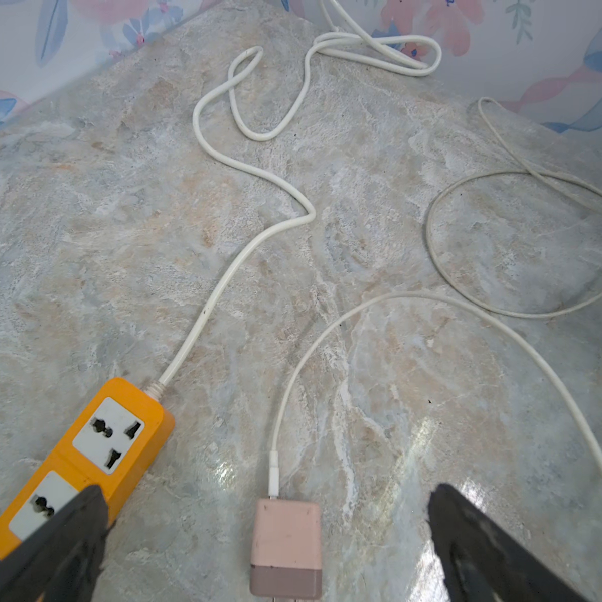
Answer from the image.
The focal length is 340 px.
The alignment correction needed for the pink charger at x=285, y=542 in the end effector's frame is 9 mm to the right and 120 mm down.
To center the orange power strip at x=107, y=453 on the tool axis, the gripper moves 103 mm to the left and 86 mm down.
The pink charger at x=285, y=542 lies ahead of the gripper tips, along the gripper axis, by 58 mm.
